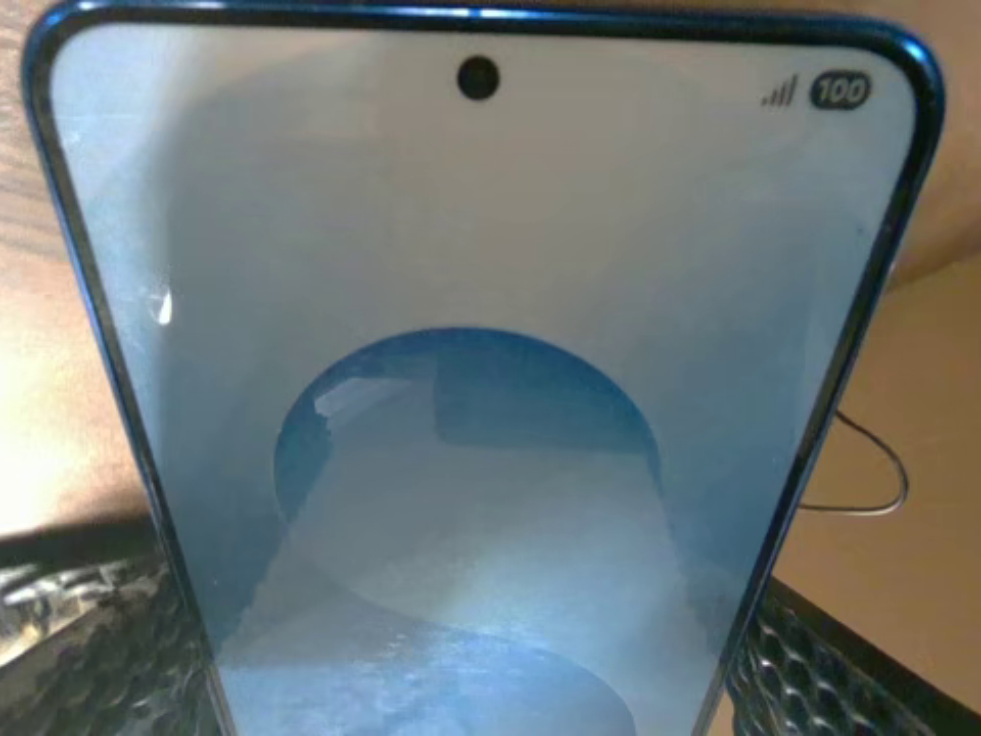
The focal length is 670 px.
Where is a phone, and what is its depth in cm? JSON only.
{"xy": [485, 242], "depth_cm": 6.1}
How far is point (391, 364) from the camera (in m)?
0.068
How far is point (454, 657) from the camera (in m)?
0.090
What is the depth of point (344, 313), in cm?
6.5
